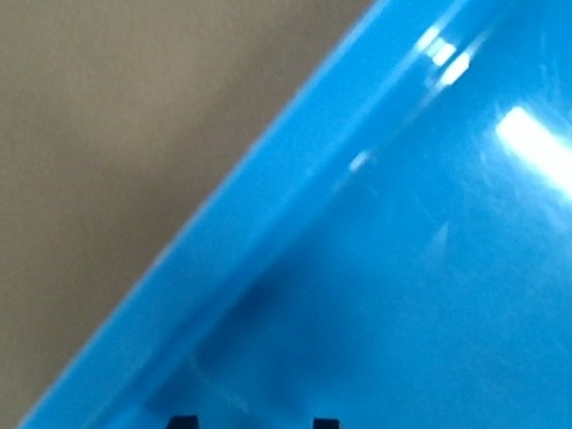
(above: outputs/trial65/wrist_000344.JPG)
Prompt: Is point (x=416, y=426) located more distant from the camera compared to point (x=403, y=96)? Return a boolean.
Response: True

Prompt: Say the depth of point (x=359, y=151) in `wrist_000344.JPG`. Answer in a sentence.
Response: It's about 150 millimeters away.

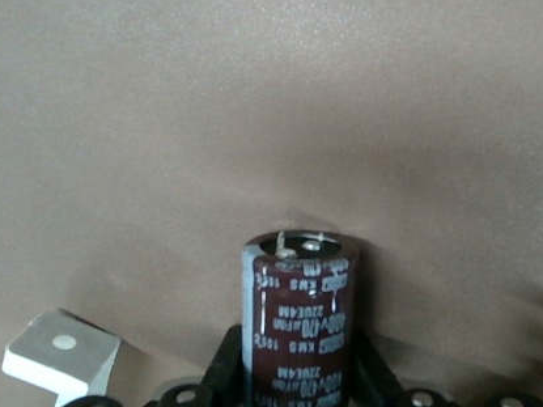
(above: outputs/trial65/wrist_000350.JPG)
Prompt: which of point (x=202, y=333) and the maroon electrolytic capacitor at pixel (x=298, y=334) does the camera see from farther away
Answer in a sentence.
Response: That's point (x=202, y=333).

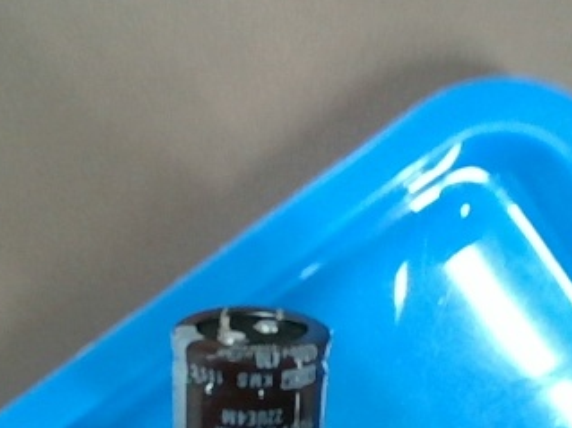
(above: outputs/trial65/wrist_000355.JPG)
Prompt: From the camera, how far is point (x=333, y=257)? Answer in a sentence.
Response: That's 196 millimeters.

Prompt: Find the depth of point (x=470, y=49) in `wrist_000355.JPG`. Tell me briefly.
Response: Maybe 204 millimeters.

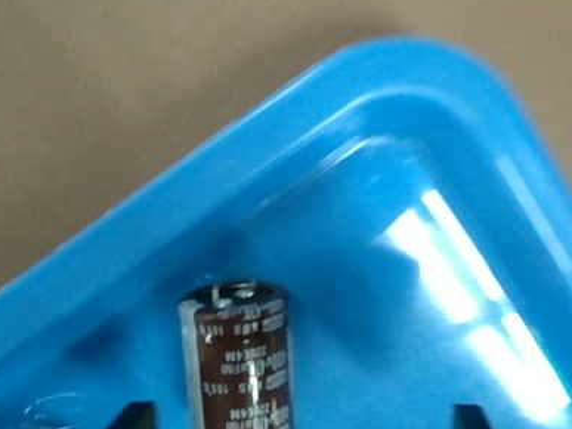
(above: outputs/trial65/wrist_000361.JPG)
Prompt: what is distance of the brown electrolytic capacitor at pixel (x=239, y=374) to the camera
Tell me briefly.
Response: Roughly 147 millimeters.

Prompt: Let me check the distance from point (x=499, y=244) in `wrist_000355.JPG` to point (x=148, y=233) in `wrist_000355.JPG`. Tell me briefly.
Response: Just about 105 millimeters.

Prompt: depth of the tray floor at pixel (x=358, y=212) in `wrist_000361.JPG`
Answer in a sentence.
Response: It's 167 millimeters away.

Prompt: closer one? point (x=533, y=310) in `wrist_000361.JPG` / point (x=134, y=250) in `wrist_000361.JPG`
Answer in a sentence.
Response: Point (x=134, y=250) in `wrist_000361.JPG` is closer.

